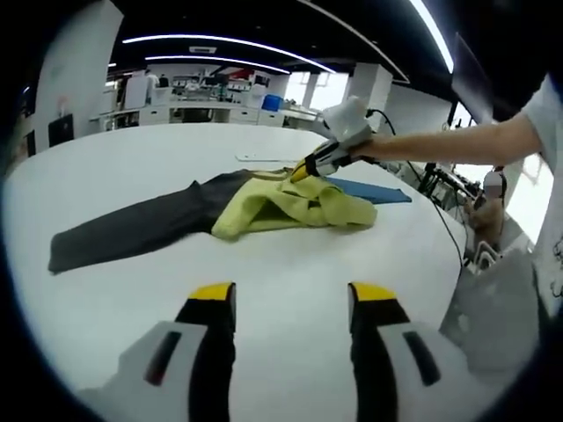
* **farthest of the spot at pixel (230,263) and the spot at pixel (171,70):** the spot at pixel (171,70)
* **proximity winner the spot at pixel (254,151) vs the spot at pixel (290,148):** the spot at pixel (254,151)
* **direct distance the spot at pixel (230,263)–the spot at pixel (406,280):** 0.276 metres
